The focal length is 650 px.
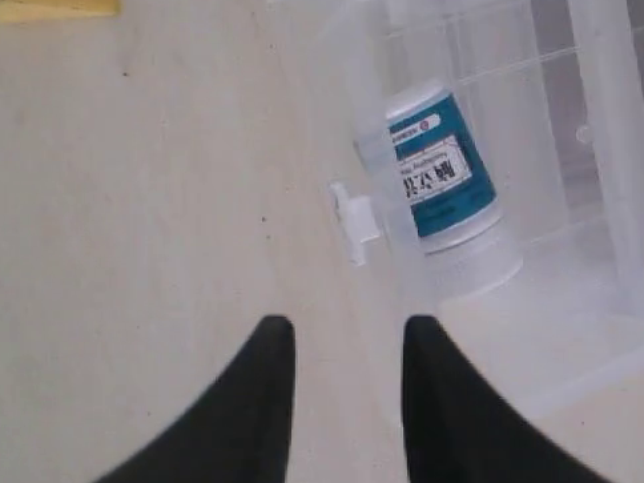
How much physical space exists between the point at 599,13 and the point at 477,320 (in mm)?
198

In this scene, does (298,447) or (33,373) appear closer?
(33,373)

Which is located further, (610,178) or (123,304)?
(123,304)

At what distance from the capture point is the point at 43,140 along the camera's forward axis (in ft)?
1.122

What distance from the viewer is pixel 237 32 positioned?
0.373m

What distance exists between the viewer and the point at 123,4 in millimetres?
352

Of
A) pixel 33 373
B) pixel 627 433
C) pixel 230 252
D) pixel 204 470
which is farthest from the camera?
pixel 627 433

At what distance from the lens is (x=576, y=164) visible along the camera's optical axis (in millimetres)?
288

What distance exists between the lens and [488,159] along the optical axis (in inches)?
13.50

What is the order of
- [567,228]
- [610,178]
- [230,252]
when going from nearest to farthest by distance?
1. [610,178]
2. [567,228]
3. [230,252]

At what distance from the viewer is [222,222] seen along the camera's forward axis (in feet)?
1.222

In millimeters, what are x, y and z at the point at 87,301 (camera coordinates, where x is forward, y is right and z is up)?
(351, -120, -30)

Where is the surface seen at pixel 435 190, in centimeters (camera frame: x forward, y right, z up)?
(21.0, 3.7, 1.6)

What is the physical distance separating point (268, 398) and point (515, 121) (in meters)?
0.265

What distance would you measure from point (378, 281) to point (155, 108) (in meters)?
0.165

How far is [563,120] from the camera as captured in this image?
0.947 ft

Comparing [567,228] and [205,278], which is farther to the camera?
[205,278]

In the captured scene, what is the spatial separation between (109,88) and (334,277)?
0.164m

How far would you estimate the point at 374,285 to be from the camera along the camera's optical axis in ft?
1.326

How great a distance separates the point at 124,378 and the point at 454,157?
0.755 feet

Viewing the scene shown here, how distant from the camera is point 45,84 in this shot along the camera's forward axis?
341 millimetres

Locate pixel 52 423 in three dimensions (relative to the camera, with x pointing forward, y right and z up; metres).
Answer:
(0.348, -0.134, -0.090)

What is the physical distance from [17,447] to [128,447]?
52mm
